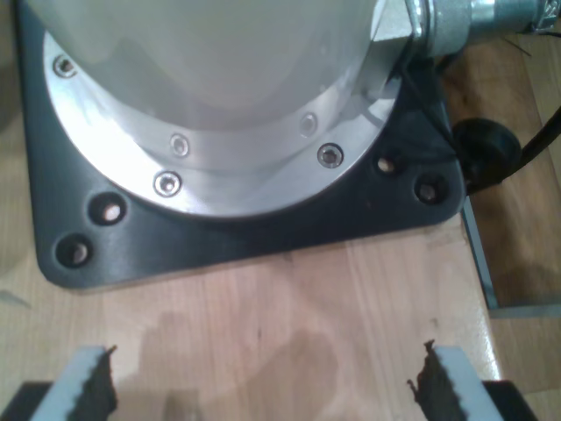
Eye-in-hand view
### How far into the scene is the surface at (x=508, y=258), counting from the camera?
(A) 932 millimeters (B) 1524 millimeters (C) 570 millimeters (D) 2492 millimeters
A

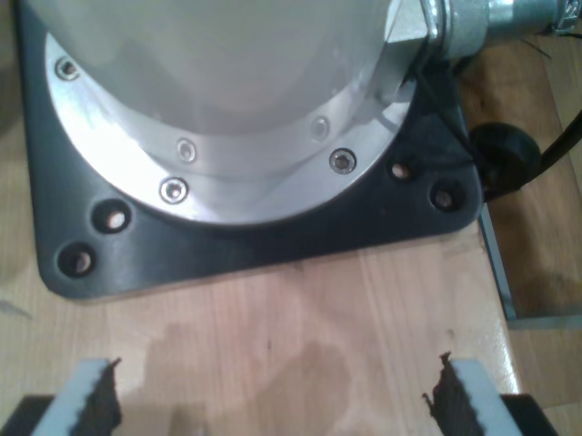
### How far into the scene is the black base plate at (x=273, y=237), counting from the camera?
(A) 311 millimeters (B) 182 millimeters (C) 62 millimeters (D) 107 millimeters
B

